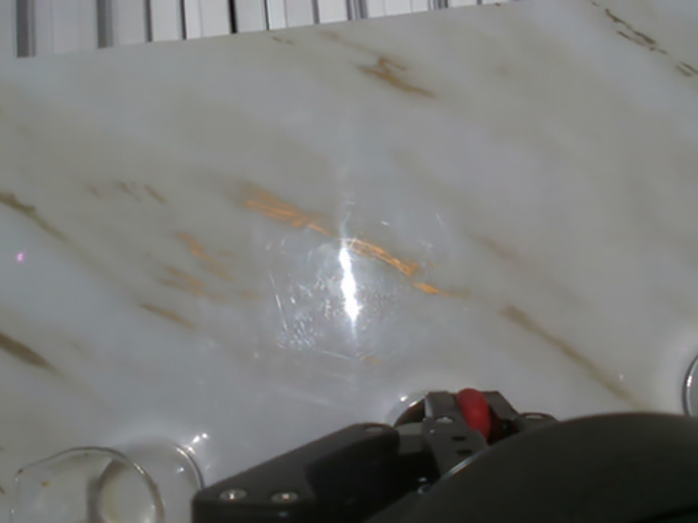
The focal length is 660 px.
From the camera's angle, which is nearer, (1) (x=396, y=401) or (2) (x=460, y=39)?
(1) (x=396, y=401)

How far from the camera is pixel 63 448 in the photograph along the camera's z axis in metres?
0.326

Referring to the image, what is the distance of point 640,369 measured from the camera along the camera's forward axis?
32.8 cm

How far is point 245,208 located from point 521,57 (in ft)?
0.557

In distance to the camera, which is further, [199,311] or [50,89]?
[50,89]

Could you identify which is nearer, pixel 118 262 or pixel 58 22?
pixel 118 262

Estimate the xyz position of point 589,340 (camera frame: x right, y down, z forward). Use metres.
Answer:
(0.121, 0.040, 0.330)

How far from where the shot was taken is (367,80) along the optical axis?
1.168ft

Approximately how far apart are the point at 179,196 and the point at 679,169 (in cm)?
26.3

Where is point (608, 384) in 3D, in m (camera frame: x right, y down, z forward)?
(0.129, 0.061, 0.327)

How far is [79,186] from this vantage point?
34.9 centimetres

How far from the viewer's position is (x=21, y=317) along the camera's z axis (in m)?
0.337

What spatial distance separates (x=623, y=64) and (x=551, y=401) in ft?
0.604

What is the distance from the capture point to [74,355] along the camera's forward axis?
0.334 m

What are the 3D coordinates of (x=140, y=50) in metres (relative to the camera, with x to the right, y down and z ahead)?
(-0.114, -0.115, 0.362)

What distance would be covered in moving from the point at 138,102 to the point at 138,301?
10.8cm

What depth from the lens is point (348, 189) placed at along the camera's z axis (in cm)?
34.6

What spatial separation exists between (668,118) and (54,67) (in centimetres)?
33.0

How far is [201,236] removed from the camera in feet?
1.126

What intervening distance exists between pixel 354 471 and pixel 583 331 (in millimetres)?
241

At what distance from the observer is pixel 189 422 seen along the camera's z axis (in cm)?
32.7
